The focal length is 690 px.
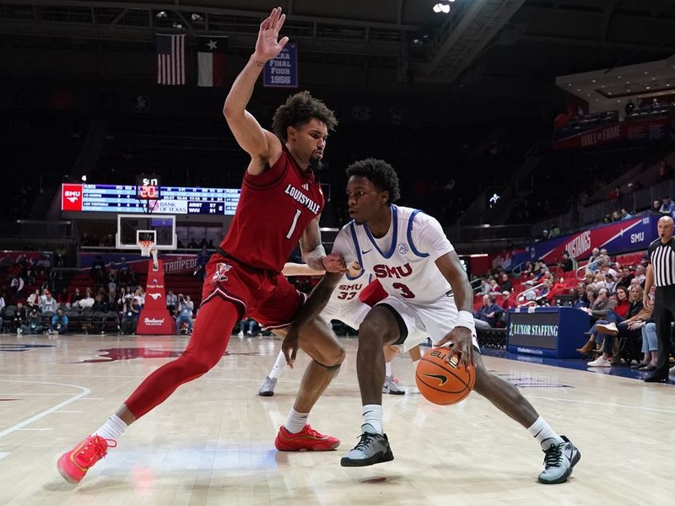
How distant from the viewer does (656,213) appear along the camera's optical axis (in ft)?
54.6

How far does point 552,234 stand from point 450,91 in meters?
11.7

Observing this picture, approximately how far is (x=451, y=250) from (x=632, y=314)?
7.68 meters

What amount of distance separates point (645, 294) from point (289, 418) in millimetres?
6191

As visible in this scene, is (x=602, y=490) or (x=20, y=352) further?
(x=20, y=352)

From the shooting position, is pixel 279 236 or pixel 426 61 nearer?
pixel 279 236

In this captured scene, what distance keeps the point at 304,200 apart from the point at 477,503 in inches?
67.8

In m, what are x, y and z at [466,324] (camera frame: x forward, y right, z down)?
(3.25, 0.60, 0.33)

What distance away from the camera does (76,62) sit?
1169 inches

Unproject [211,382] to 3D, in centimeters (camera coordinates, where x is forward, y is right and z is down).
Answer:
(792, -144, 148)

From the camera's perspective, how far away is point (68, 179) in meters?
27.0

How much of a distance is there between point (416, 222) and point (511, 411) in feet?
3.54

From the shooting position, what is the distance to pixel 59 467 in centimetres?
306

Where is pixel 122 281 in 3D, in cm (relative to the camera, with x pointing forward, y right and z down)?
(2584, -796, 105)

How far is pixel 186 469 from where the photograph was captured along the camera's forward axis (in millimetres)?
3492

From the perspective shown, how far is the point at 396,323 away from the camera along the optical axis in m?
3.73

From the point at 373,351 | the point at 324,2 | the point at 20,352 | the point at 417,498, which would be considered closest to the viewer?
the point at 417,498

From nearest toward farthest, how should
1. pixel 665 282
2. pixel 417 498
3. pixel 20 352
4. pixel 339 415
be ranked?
pixel 417 498 → pixel 339 415 → pixel 665 282 → pixel 20 352

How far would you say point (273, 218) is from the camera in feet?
11.7

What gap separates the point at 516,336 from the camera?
1382 centimetres

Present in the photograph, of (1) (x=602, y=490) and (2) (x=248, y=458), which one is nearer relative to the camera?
(1) (x=602, y=490)

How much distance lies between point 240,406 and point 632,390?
13.5 feet

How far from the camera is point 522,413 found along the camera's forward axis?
334 centimetres
